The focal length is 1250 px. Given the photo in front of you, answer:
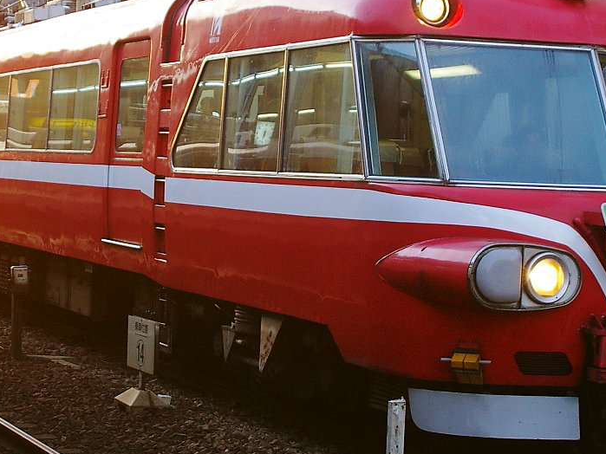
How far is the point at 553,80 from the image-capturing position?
656 cm

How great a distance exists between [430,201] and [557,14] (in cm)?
139

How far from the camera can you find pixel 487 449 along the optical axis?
7808 mm

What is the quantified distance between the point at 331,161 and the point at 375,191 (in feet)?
1.47

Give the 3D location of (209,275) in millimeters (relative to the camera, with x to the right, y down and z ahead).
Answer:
(-586, 305, 7826)

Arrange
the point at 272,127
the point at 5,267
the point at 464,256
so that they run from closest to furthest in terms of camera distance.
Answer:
the point at 464,256 < the point at 272,127 < the point at 5,267

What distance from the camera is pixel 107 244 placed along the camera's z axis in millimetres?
9359

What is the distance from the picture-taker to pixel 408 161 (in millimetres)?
6295

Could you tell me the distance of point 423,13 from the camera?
6.38m

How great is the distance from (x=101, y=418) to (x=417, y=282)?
3.19 meters

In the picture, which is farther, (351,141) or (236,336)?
(236,336)

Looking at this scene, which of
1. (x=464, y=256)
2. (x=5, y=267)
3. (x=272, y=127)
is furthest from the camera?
(x=5, y=267)

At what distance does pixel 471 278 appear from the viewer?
578 centimetres

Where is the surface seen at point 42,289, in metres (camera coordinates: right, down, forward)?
(-2.48, 0.60, 11.91)

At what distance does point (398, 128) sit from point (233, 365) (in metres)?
2.31

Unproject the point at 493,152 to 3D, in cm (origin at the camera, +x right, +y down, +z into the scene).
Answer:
(95, -37, 629)

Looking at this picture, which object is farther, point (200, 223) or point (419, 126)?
point (200, 223)

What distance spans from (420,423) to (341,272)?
865 mm

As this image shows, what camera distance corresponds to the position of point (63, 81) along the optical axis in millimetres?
10512

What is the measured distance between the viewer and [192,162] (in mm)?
8046

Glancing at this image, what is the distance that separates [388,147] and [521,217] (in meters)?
0.77

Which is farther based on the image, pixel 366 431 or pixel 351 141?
pixel 366 431

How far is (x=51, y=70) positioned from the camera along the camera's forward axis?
35.3 feet
